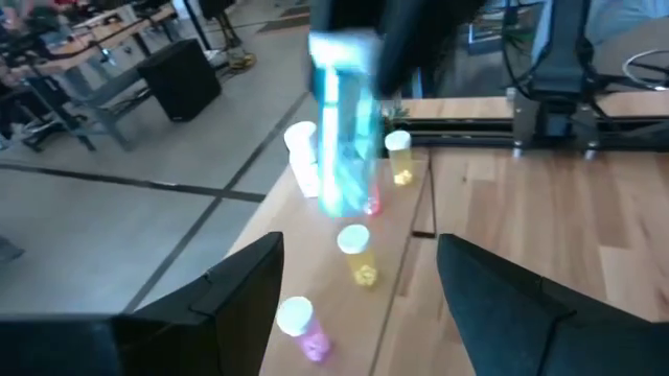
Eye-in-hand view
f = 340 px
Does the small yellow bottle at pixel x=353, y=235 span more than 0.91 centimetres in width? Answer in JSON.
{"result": true}

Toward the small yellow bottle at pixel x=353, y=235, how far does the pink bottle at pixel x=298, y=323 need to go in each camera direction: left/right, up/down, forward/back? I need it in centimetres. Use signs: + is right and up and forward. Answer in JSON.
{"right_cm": 4.1, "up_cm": 5.6, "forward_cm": 4.6}

